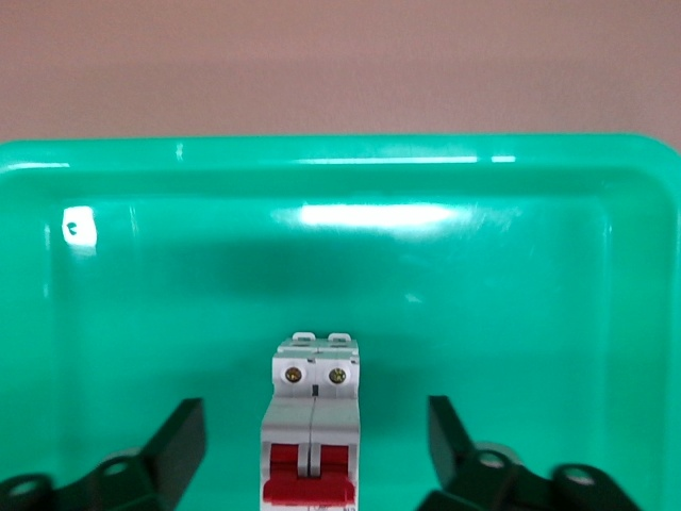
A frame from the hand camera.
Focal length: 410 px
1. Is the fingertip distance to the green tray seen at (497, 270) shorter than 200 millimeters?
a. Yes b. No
a
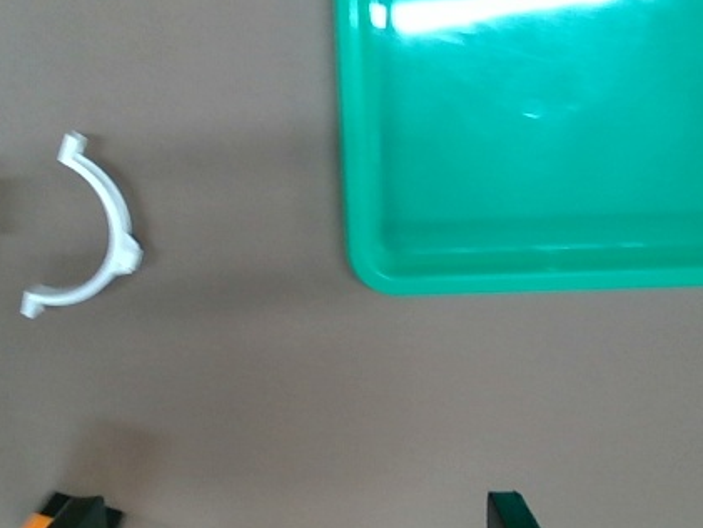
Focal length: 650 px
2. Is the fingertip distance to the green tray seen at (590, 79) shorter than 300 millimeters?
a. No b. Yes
a
